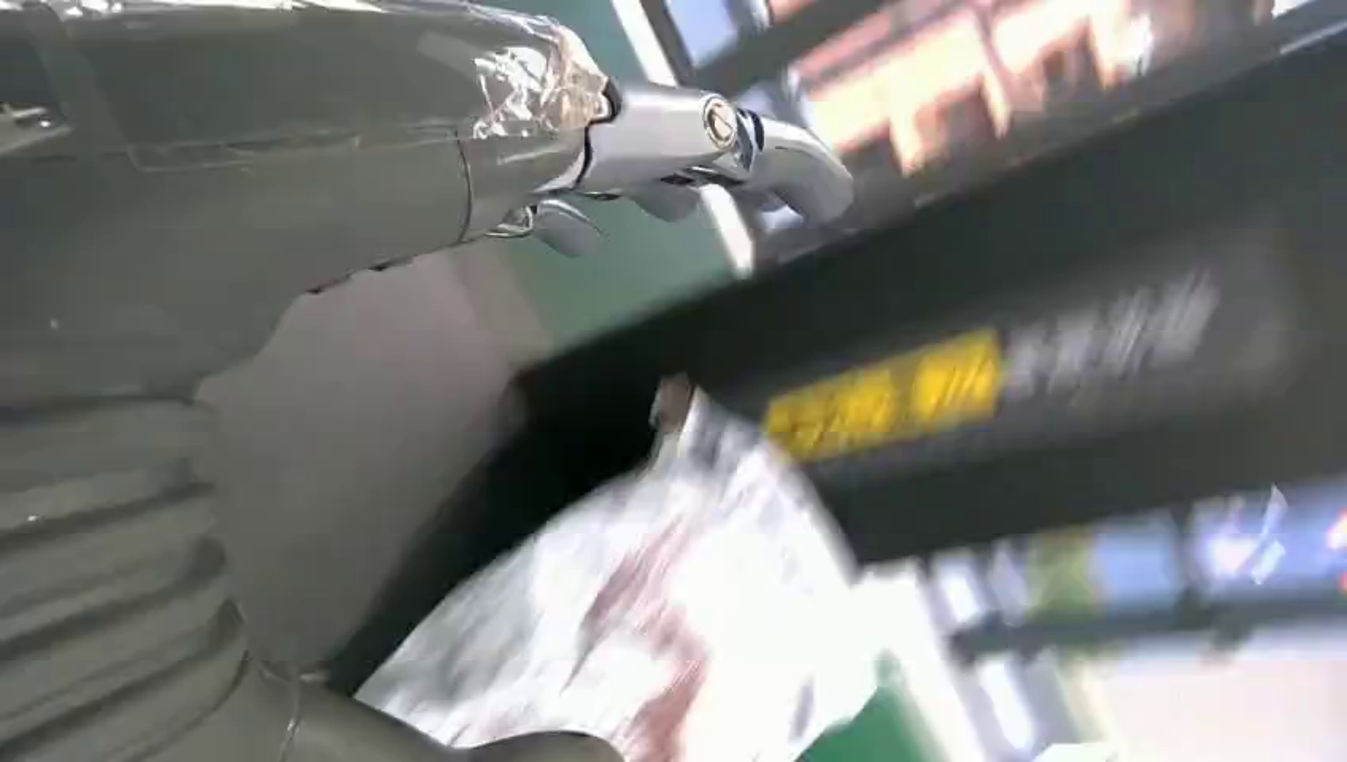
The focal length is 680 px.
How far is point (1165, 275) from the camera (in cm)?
18.5
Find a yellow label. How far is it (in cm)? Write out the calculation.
Position in the image: (904, 397)
Edge pixels: (775, 440), (1001, 368)
Size in the image = √((1001 − 775)² + (440 − 368)²) = 237 px
Real size ≈ 8.3 cm
Depth = focal length × real size / size in the image = 680 × 8.3 / 237 = 23.8 cm
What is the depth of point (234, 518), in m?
0.196
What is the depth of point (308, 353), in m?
0.230
